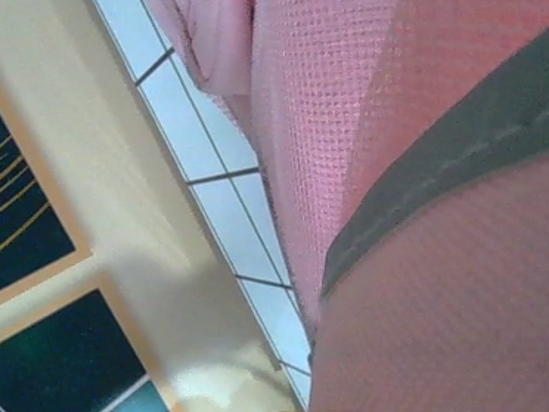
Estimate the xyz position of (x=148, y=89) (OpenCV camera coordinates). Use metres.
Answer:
(-0.109, -0.101, 0.514)

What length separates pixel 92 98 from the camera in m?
0.581

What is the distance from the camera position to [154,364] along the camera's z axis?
60.9 centimetres

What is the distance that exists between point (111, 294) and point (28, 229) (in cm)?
10.1

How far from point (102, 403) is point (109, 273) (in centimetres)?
13.1

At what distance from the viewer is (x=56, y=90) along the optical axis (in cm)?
57.0

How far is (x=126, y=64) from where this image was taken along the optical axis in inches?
20.86

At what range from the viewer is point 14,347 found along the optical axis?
1.818 feet

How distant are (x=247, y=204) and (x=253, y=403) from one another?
302 millimetres

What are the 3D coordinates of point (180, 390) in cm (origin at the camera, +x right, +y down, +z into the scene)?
(-9.9, 19.7, 62.1)

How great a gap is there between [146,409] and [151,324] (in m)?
0.089

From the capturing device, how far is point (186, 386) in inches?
24.52

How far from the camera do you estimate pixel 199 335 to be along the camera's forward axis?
62.8 cm

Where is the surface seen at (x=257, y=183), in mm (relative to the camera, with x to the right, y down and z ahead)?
(-12, -15, 415)

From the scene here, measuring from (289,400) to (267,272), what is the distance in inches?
9.95

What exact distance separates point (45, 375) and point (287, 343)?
237mm

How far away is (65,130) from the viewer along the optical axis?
1.879 ft

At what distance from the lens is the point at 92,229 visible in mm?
584
